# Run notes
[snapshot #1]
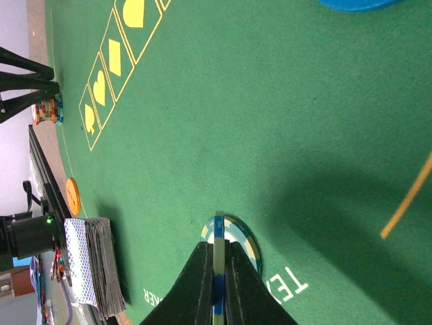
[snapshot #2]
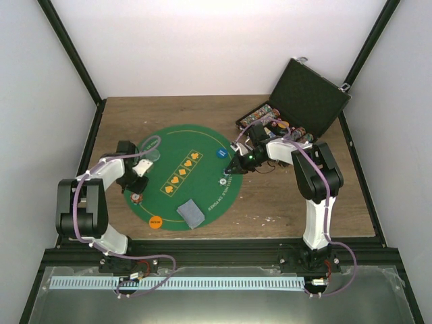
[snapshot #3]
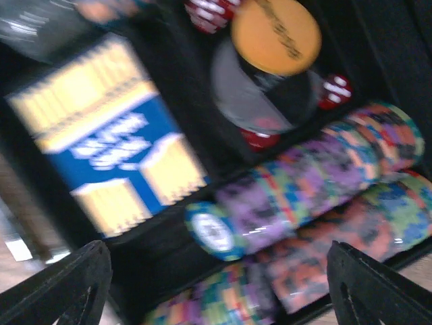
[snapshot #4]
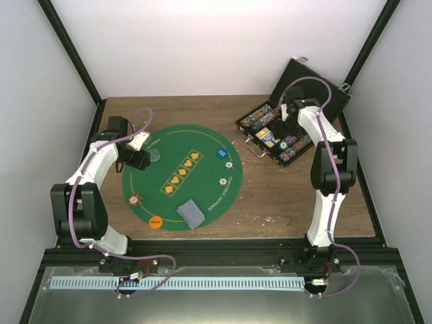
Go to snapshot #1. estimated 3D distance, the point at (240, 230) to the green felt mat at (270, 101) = 59 millimeters.
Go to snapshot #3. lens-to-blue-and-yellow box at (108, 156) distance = 146 millimeters.
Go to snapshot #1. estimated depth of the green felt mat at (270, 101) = 104 millimeters.
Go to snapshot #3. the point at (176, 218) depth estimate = 162 millimeters.
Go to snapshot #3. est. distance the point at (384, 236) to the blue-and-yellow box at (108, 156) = 161 millimeters.
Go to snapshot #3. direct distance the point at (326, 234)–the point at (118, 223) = 118 millimeters.
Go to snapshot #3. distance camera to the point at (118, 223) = 150 millimeters.
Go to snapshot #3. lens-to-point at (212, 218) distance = 144 millimeters.
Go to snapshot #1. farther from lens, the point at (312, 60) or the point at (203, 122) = The point at (203, 122).
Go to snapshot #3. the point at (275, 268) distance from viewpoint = 145 millimeters.
